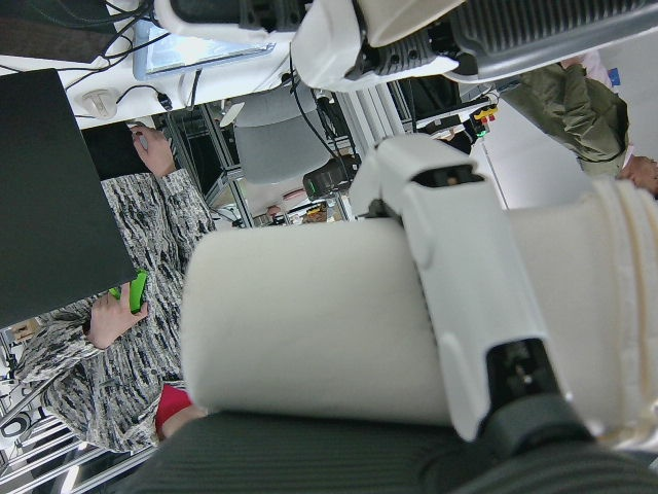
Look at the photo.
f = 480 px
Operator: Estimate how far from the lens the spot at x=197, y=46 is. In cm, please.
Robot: ~87.5 cm
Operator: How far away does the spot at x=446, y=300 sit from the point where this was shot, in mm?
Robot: ~94 mm
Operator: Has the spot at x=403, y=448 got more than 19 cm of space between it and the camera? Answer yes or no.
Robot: no
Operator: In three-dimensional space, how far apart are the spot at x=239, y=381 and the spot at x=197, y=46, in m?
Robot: ~0.895 m
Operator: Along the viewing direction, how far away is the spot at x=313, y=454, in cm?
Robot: ~9.7 cm
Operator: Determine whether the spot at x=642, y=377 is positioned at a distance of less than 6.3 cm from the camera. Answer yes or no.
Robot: no
